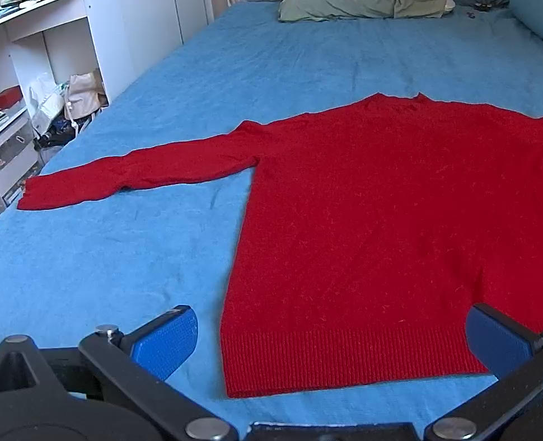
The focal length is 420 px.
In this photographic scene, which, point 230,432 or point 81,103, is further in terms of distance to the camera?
point 81,103

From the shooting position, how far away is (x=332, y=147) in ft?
1.978

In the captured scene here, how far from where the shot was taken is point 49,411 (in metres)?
0.063

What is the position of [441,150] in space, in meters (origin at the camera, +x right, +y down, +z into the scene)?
(0.242, -0.101, 0.555)

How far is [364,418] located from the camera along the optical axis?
0.284 metres

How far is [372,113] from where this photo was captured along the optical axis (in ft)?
2.237

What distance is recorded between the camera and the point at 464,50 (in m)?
0.948

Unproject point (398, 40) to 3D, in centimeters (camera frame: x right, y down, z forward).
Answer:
(34.6, -51.5, 106.4)

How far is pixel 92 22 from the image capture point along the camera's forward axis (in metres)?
1.023

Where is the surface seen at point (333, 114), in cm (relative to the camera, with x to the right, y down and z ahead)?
(10.4, -18.2, 69.3)

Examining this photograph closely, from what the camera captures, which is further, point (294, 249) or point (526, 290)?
point (294, 249)

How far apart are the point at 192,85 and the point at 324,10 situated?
28.40 inches

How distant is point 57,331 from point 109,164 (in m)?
0.336

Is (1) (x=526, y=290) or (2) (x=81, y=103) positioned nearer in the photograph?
(1) (x=526, y=290)

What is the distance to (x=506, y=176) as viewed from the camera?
1.590 ft

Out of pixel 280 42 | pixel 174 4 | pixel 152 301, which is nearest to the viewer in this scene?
pixel 152 301

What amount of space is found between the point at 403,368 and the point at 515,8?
1.421m

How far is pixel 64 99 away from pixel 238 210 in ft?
3.376

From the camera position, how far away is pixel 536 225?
40.3 centimetres

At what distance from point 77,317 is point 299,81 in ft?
2.164

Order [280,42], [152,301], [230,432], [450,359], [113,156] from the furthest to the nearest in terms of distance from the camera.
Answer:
[280,42]
[113,156]
[152,301]
[450,359]
[230,432]

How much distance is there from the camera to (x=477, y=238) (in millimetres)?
407

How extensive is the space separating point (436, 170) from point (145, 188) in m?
0.409
